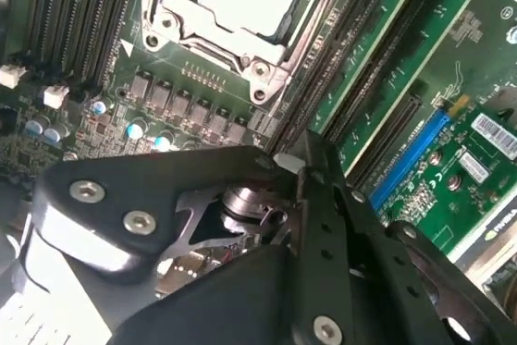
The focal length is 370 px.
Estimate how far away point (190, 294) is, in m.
0.07
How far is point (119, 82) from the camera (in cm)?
18.2
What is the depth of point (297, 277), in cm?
7.6
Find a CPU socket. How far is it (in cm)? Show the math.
Pixel: (245, 10)
Edges: (141, 29), (314, 29)
Size in pixels = 314 − 141 = 173 px
Real size ≈ 8.0 cm
Depth = focal length × real size ÷ size in pixels = 370 × 8.0 ÷ 173 = 17.1 cm
